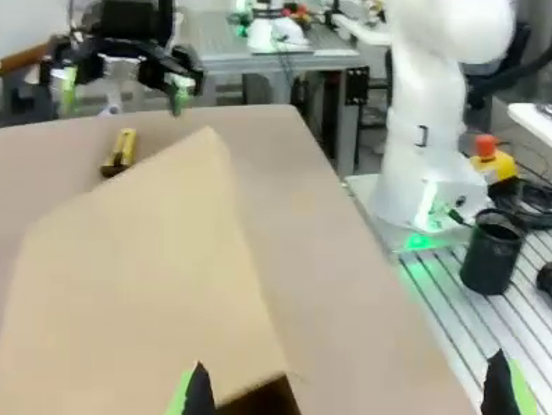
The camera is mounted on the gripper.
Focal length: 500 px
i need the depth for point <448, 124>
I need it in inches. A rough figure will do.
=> 28 in
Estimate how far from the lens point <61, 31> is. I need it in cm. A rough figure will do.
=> 279 cm
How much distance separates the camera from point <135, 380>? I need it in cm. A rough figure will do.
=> 24 cm
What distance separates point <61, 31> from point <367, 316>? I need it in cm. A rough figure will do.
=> 298 cm
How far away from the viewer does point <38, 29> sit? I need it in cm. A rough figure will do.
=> 273 cm
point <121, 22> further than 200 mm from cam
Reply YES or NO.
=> YES
